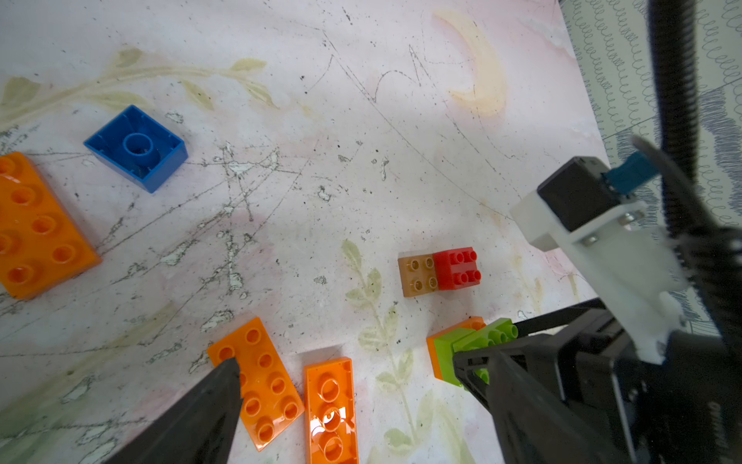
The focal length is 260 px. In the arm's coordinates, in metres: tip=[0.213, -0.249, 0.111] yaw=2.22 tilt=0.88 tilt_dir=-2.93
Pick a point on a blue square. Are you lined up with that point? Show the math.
Blue square: pixel (135, 145)
Going straight down, the gripper lands at: (300, 345)
Gap right in the picture ~ -0.107 m
Gap up in the picture ~ 0.106 m
Picture right, in the arm's axes = (cos(yaw), sin(yaw)) = (cos(2.22), sin(2.22)) = (-0.605, 0.797)
Picture up, in the arm's axes = (-sin(yaw), cos(yaw)) = (-0.797, -0.605)
Move = gap right * picture right + gap up * picture up = -0.107 * (-0.605, 0.797) + 0.106 * (-0.797, -0.605) = (-0.020, -0.149) m
Target = tip + move = (0.213, -0.249) + (-0.020, -0.149) = (0.193, -0.398) m
Length of the move = sqrt((-0.020)**2 + (-0.149)**2) = 0.150 m
Lined up (within 0.02 m)? 0.150 >= 0.02, so no
